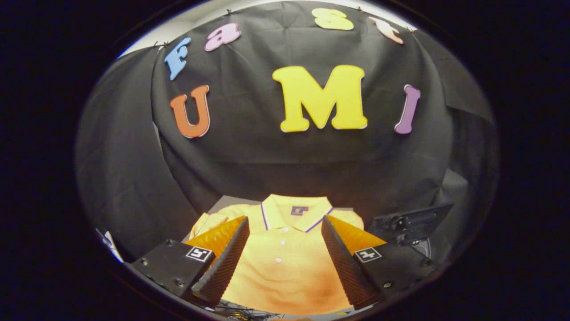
Q1. Estimate the real-world distance between the yellow polo shirt at 285,263 and the surface at 311,217. Give it in cm.
A1. 13.0 centimeters

Q2. Tell me how far into the scene the surface at 370,130 sits, measured from the camera. Give it in cm.
A2. 54.1 centimeters

Q3. Tell me the distance from the viewpoint to the yellow polo shirt at 285,263. Give it in cm.
A3. 16.2 centimeters

Q4. What is the distance between the surface at 355,193 and the surface at 405,201, measured point to point, in cm?
A4. 39.7 centimeters

